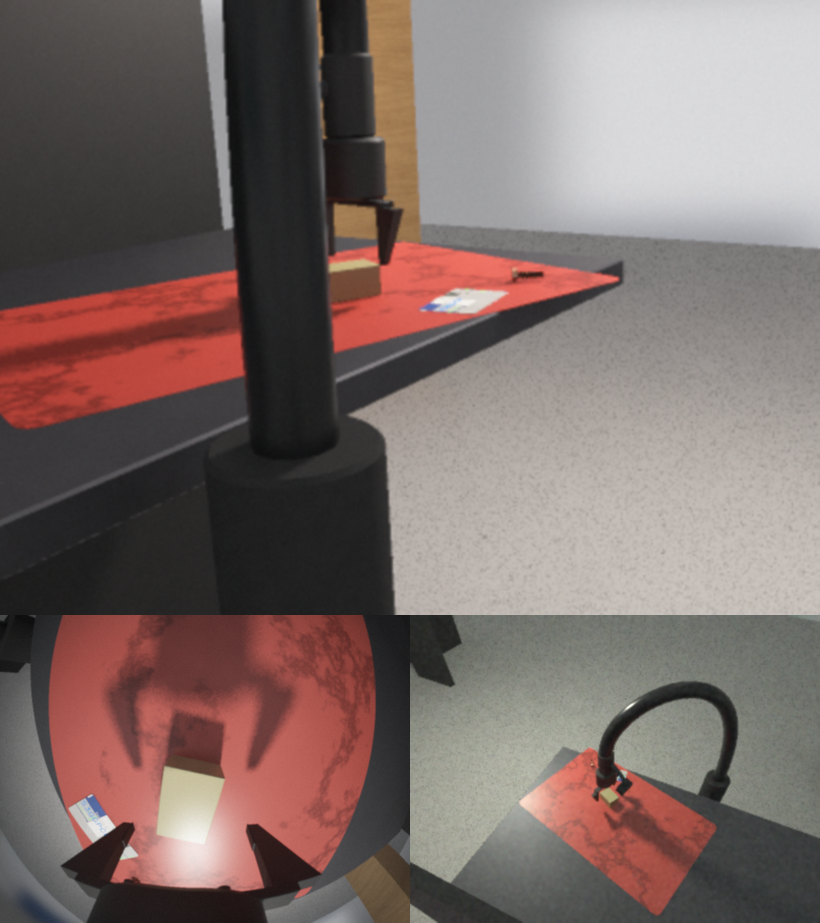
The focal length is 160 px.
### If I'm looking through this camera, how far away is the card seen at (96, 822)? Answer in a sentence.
The photo places the card seen at (96, 822) at a depth of 146 mm.

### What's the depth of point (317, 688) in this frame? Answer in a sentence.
Seen from the camera, point (317, 688) lies at a depth of 108 mm.

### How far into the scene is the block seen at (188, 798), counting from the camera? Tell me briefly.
The depth at the block seen at (188, 798) is 104 mm.

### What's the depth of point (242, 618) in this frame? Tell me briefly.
Point (242, 618) is at a depth of 91 mm.

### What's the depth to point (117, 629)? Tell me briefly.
In camera coordinates, point (117, 629) has a depth of 91 mm.

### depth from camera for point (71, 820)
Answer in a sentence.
The distance between the camera and point (71, 820) comes out to 148 mm.

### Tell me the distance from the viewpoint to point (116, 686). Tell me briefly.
The camera is separated from point (116, 686) by 108 mm.

